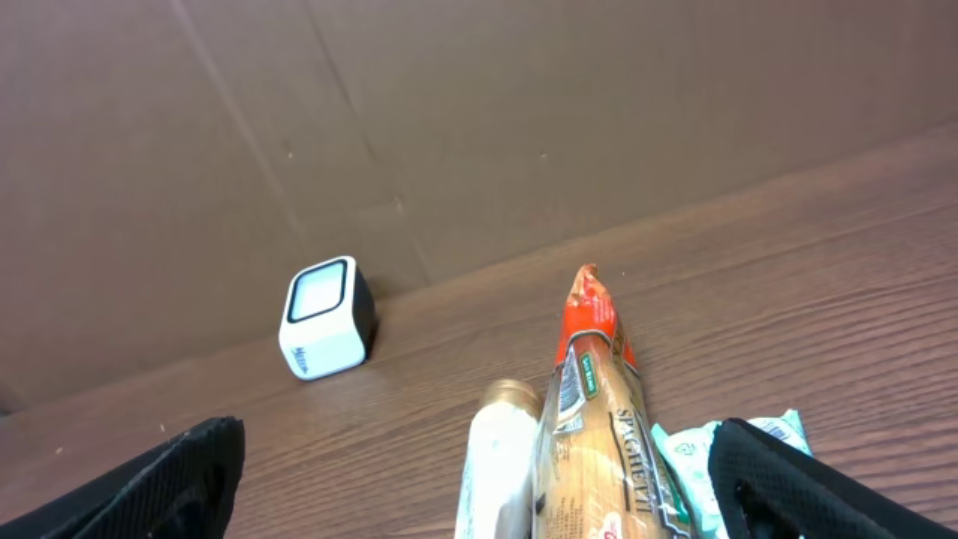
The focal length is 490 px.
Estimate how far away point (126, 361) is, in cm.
78.9
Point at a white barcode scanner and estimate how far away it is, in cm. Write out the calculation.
Location: (327, 324)
Endpoints: (279, 333), (373, 302)
Size in the image = √((373 - 279)² + (333 - 302)²) = 99 px
True size ≈ 11.3 cm
Distance from the camera = focal length × true size / size in the image = 490 × 11.3 / 99 = 55.9 cm
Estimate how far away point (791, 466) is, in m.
0.072
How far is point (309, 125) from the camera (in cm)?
59.8
